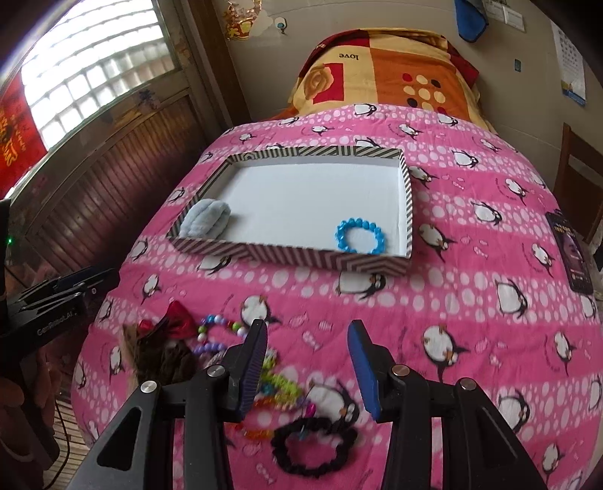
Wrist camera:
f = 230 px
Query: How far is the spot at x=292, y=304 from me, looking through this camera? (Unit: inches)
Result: 9.5 in.
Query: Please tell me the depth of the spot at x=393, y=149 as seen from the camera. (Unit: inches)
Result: 12.6 in.
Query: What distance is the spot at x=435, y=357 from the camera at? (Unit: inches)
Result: 7.0 in.
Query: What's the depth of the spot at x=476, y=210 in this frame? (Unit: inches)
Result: 10.5 in.
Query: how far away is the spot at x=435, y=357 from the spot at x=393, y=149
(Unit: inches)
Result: 12.1 in.
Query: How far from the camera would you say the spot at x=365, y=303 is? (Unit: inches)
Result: 8.9 in.
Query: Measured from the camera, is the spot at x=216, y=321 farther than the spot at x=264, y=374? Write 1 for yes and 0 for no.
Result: 1
